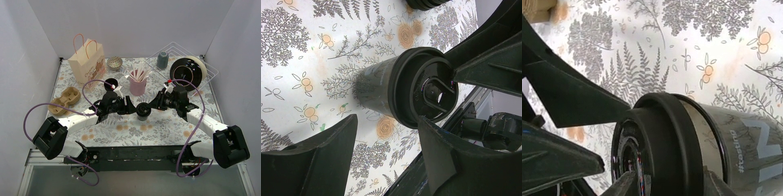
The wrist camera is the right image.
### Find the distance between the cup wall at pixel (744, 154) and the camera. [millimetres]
164mm

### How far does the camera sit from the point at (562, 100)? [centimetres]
26cm

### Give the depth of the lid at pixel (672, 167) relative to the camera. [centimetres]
14cm

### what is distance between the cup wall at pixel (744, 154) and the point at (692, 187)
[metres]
0.04m

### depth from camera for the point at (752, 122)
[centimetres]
19cm

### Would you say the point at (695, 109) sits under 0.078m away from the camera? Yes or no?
no

